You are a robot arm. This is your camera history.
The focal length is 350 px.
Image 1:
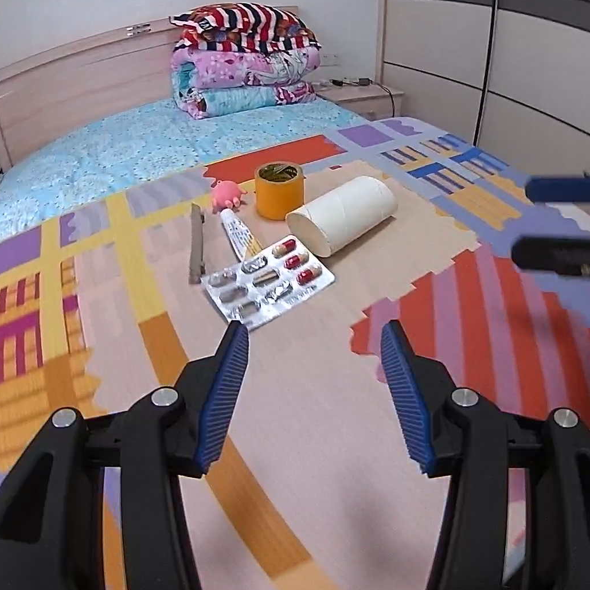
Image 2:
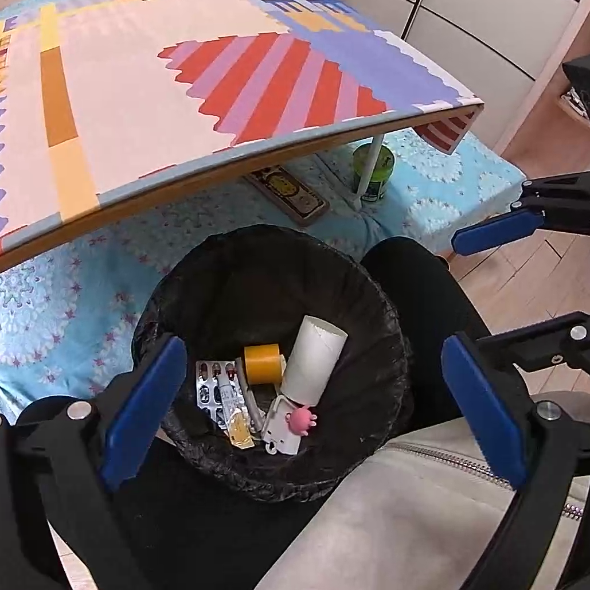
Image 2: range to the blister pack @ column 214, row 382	0.385 metres
